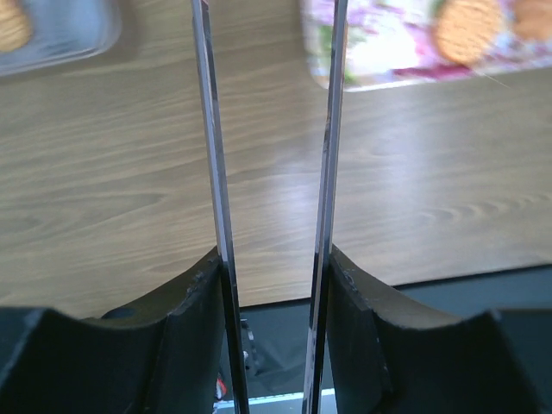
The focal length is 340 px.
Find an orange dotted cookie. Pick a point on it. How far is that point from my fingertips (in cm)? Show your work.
Where the fingertips would meet: pixel (274, 249), depth ≈ 14.9 cm
Orange dotted cookie: pixel (468, 25), depth ≈ 24.7 cm
Ahead = object depth - fingertip depth = 24.7 - 14.9 = 9.8 cm
Right of the fingertips ≈ 14.2 cm
Down from the fingertips ≈ -15.4 cm
Straight-line distance = √(ahead² + right² + down²) = √(9.8² + 14.2² + (-15.4)²) = 23.1 cm
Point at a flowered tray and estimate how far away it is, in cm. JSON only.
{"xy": [392, 51], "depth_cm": 26.3}
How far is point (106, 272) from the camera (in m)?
0.331
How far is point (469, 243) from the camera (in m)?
0.328
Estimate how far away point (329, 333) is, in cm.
12.5
